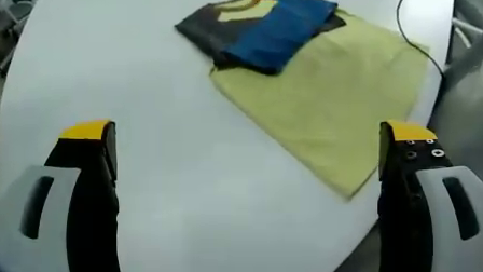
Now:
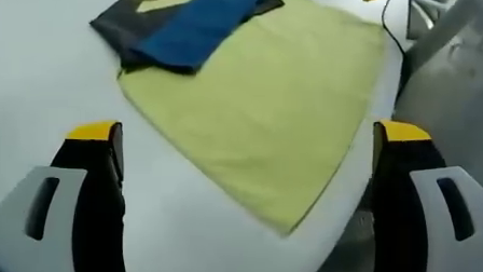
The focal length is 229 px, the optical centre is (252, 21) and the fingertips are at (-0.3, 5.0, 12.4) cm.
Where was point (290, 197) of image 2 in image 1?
[351, 170]
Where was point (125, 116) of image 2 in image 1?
[217, 104]
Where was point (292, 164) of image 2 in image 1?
[354, 146]
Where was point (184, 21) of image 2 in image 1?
[264, 31]
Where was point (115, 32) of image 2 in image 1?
[204, 37]
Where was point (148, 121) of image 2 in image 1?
[240, 109]
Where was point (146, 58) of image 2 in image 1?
[234, 60]
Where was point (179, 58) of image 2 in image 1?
[263, 62]
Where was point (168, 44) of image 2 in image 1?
[252, 50]
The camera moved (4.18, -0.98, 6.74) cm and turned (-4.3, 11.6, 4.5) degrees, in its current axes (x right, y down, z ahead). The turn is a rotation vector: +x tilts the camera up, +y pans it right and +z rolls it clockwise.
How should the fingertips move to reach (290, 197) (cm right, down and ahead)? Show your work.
In image 1: (351, 170)
Lens distortion: significant, but it mostly cancels in the depth
With the camera's turn undone = (351, 170) rotated by (4.3, -11.6, -4.5) degrees = (306, 133)
Disparity in y = 133 − 197 = -64 px
Pixels from centre = 133 − 21 = 112 px
Depth = (focal length × move down − pixels from centre × move ahead) ÷ disparity = (229 × (-0.98) − 112 × 6.74) ÷ (-64) = (-224.42 − 754.88) ÷ (-64) = -979.3 ÷ (-64) = 15.3 cm
Right of the camera ≈ 3.3 cm
Down from the camera ≈ 15.1 cm
Offset = (right, down, depth) − fingertips = (3.3, 15.1, 15.3) − (-0.3, 5.0, 12.4) = (3.6, 10.1, 2.9) cm
Between the fingers? no
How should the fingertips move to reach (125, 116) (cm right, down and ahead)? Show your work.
In image 1: (217, 104)
Lens distortion: too large to triangulate
Depth ≈ 19.4 cm
Right of the camera ≈ -13.0 cm
Down from the camera ≈ 9.6 cm
Offset = (right, down, depth) − fingertips = (-13.0, 9.6, 19.4) − (-0.3, 5.0, 12.4) = (-12.7, 4.6, 7.0) cm
Between the fingers? no
